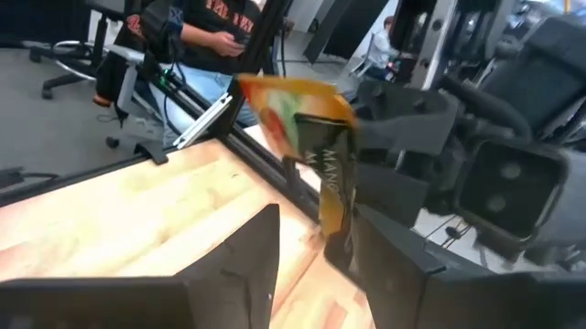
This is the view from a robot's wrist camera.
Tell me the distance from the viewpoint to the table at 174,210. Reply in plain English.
The camera sees the table at 174,210 at a depth of 46.5 cm.
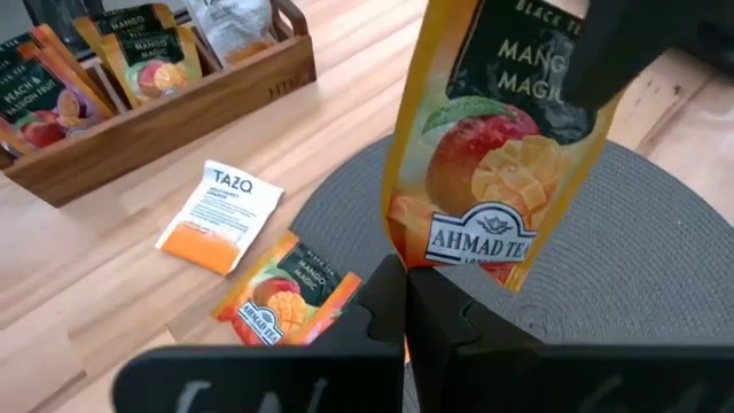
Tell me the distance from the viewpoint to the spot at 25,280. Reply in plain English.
The camera sees the spot at 25,280 at a depth of 25.8 cm.
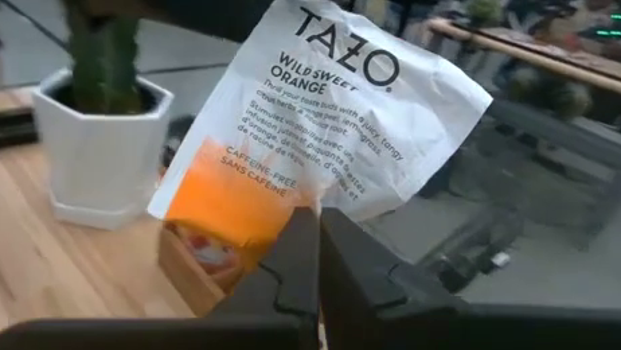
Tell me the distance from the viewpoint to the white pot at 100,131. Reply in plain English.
The camera sees the white pot at 100,131 at a depth of 40.7 cm.
